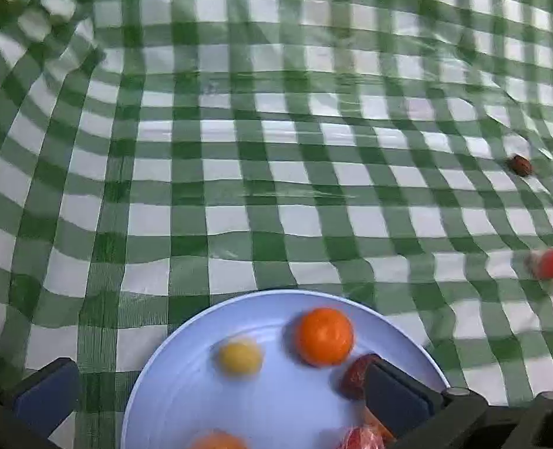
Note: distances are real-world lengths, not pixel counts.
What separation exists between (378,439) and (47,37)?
1.379ft

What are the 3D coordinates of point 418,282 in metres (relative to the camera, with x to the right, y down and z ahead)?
(0.114, 0.044, 0.333)

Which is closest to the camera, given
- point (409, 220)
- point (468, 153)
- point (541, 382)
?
point (541, 382)

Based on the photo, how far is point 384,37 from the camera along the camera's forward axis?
0.492 meters

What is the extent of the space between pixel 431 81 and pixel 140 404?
1.604ft

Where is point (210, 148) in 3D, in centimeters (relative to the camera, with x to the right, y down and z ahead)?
(-6.1, -7.2, 40.1)

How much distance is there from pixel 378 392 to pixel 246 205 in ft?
0.819

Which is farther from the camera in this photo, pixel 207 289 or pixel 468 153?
pixel 468 153

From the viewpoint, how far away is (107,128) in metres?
0.389

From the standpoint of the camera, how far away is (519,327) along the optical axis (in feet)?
1.031

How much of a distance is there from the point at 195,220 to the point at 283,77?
0.738 feet

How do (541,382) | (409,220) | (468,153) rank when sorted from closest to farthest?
(541,382), (409,220), (468,153)

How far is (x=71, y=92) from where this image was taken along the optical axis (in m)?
0.383

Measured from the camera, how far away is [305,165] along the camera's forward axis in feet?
1.335

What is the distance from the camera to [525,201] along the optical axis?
429mm

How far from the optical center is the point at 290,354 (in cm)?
26.7

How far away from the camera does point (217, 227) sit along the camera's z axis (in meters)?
0.338

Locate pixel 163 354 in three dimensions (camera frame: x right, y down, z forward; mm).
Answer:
(-63, 73, 231)

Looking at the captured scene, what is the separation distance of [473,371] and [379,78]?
35.3 cm

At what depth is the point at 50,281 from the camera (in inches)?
10.24

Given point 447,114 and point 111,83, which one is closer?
point 111,83

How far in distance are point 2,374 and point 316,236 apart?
249 millimetres

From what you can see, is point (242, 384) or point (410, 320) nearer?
point (242, 384)
